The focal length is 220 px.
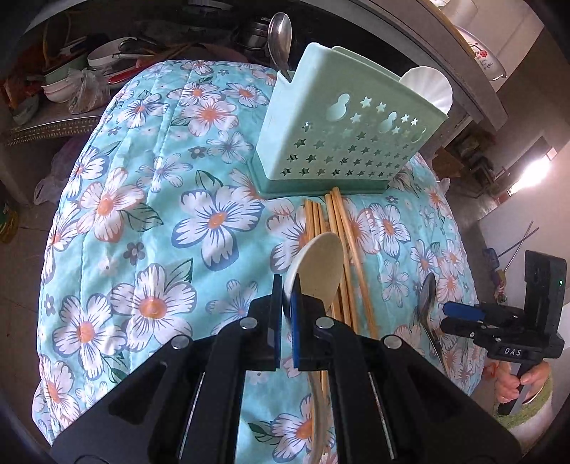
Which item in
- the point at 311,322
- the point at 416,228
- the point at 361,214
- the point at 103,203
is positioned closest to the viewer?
the point at 311,322

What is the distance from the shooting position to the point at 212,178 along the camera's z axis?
0.187m

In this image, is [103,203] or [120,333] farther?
[103,203]

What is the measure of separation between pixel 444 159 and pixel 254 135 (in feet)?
3.491

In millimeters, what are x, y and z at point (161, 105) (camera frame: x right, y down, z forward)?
(-153, -149, 206)

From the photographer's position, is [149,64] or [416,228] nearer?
[416,228]

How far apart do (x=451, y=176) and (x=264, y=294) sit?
135.5 cm

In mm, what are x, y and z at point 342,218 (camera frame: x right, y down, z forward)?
(57, -9, 217)

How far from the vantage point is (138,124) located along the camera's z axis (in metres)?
0.182

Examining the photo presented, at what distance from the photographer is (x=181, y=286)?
14.1 cm

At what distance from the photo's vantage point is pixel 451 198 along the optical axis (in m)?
1.778

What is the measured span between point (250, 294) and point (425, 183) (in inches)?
14.32

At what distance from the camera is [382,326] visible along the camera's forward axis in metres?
0.184

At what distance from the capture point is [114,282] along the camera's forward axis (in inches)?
4.73

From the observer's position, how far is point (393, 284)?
0.210 metres

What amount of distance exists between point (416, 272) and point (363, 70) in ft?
0.742

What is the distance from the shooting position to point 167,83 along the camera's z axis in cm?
22.9

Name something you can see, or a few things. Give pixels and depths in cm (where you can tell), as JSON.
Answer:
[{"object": "steel spoon", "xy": [280, 36]}, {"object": "cream plastic spoon", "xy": [316, 264], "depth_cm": 12.8}, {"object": "blue floral cloth", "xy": [160, 214], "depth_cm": 15.6}, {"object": "grey ledge", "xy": [462, 71]}, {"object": "green star-holed utensil holder", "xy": [341, 132], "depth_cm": 16.6}, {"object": "white spoon", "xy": [430, 89], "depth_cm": 17.2}]
